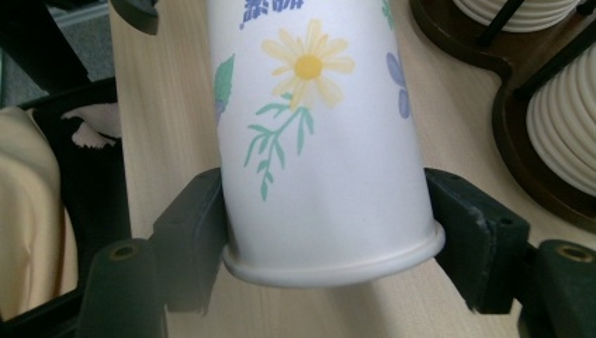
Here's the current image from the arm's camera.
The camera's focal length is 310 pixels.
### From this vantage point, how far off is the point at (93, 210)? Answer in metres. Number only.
0.222

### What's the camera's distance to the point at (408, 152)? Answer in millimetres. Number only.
63

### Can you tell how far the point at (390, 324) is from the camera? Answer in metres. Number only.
0.136

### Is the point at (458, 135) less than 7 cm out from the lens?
no

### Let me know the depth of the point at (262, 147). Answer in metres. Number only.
0.060

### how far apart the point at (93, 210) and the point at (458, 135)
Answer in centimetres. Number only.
24.8

